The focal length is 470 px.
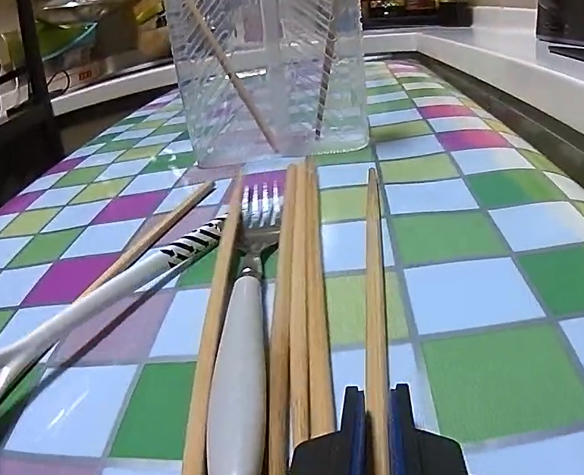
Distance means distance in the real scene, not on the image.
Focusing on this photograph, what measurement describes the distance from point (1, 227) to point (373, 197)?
12.20 inches

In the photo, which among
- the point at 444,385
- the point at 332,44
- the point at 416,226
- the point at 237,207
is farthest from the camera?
the point at 332,44

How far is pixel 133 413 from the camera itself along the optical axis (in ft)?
0.473

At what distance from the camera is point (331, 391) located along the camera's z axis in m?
0.136

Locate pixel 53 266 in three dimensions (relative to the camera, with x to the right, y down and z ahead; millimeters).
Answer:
(-149, 14, 262)

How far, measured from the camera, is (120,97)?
94.7 cm

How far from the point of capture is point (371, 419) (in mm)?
122

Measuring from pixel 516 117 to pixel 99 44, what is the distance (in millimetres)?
1407

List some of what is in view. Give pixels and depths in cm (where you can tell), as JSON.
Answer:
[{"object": "single wooden chopstick", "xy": [373, 323], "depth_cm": 16.1}, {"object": "white-handled fork", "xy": [240, 385], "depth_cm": 13.4}, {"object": "clear plastic container", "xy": [272, 49]}]

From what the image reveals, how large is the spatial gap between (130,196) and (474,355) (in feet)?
0.943

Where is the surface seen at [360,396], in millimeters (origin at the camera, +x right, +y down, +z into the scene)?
(17, 40, 112)

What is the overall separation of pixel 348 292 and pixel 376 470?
87 millimetres

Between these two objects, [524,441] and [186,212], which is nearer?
[524,441]

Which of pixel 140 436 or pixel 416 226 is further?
pixel 416 226

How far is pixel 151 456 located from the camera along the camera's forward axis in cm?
12.7

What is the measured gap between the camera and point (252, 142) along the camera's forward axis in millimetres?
366

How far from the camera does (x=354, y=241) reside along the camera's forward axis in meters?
0.223

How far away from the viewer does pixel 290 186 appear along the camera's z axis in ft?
0.932
